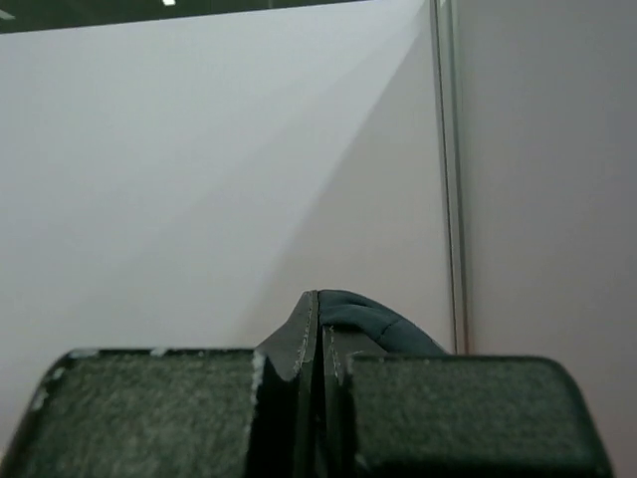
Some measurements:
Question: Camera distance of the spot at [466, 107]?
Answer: I'd say 62.8 centimetres.

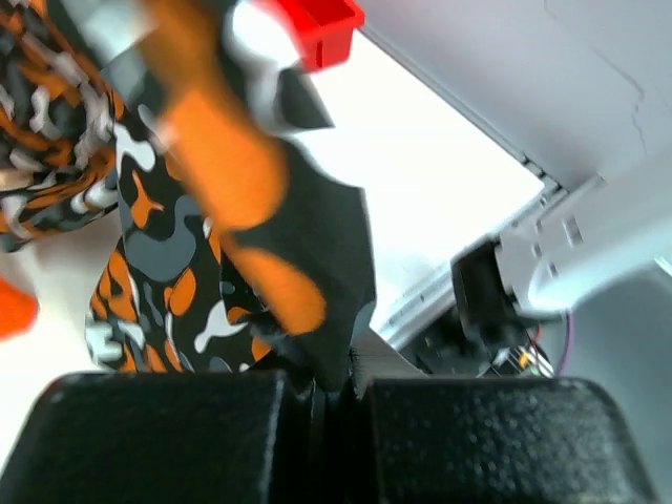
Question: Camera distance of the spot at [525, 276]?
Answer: I'd say 29.7 centimetres.

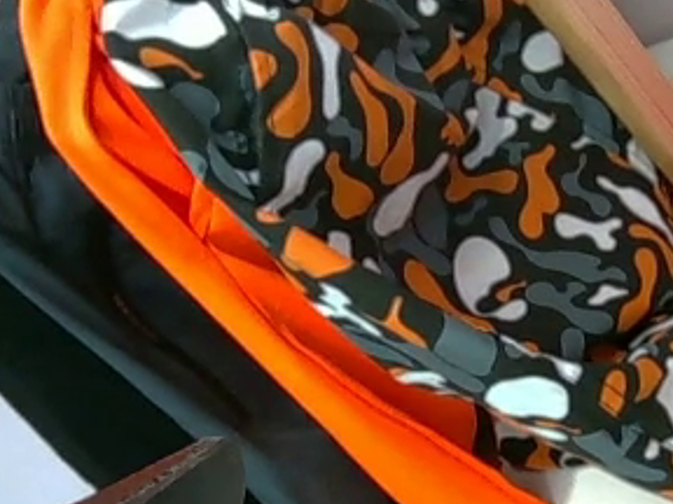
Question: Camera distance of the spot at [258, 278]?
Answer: I'd say 45.7 centimetres.

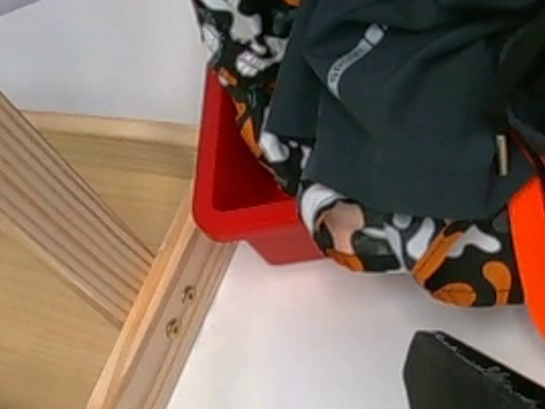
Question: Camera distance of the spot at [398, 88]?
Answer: I'd say 36.0 centimetres.

